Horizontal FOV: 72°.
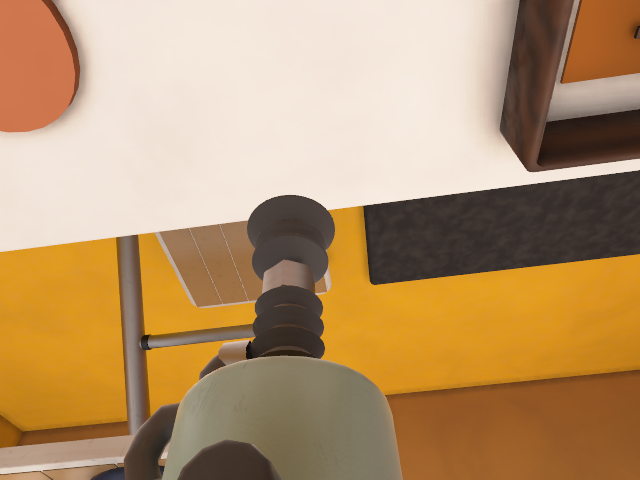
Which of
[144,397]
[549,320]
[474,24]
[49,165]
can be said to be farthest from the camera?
[549,320]

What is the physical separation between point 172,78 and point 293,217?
0.335 meters

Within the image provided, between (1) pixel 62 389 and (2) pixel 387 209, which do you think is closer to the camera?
(2) pixel 387 209

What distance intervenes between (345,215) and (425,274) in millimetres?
413

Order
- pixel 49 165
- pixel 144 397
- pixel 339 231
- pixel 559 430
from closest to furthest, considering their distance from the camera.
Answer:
pixel 49 165, pixel 144 397, pixel 339 231, pixel 559 430

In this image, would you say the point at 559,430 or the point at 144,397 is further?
the point at 559,430

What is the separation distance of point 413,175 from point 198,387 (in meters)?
0.430

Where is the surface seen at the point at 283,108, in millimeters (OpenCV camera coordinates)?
(-35, -125, 417)

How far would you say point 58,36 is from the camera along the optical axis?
14.00 inches

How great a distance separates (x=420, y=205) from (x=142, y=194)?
110.2cm

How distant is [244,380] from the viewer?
6.8cm

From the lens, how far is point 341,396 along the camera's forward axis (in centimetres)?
6.8

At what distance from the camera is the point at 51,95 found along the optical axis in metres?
0.388

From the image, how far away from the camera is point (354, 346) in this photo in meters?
2.043

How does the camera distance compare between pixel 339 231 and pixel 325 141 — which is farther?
pixel 339 231

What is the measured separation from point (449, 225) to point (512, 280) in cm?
47.6

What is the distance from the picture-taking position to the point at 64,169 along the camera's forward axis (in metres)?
0.453

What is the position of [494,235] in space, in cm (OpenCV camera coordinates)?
(61.7, -1.6, 154.6)

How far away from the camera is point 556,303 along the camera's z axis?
188.1cm

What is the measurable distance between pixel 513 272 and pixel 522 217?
0.329 meters

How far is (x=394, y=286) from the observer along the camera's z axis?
5.806 feet

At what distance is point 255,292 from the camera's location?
1.551m

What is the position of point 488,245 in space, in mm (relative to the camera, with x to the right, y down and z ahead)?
(608, 20, 1578)
